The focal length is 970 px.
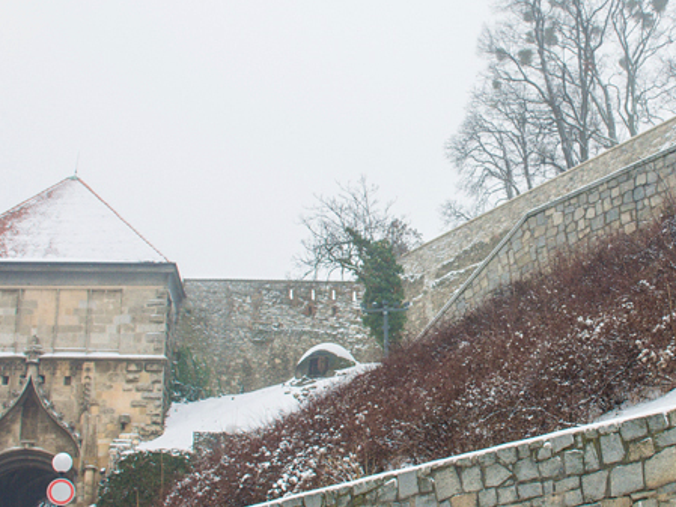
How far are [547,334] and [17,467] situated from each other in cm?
2004

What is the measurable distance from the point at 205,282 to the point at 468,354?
21483 millimetres

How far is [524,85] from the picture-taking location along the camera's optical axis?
29.4m

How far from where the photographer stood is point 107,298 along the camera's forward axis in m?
27.8

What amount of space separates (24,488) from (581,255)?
19577mm

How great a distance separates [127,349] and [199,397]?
2.99 m

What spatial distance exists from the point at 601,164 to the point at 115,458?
12467 mm

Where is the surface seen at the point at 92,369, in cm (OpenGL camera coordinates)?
(-639, -308, -2703)

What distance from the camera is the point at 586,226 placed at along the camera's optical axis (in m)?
13.9

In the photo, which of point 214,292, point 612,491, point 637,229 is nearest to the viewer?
point 612,491

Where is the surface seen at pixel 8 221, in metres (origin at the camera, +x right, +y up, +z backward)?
(-9.33, 0.91, -29.65)

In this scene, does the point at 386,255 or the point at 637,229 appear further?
the point at 386,255

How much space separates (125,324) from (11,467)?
4.56 m

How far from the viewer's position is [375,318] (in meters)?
24.4

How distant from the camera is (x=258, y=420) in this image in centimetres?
2199

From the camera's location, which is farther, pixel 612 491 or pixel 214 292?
pixel 214 292

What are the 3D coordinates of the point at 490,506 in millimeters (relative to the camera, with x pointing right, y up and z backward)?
(1106, -1837, -6963)

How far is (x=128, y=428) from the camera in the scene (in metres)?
26.5

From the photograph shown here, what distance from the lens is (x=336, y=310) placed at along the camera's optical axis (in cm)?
3211

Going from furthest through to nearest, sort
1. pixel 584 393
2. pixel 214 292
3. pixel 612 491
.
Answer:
pixel 214 292
pixel 584 393
pixel 612 491

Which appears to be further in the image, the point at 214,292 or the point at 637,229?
the point at 214,292

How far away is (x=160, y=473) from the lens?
21.5m

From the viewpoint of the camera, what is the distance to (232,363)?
3136 centimetres
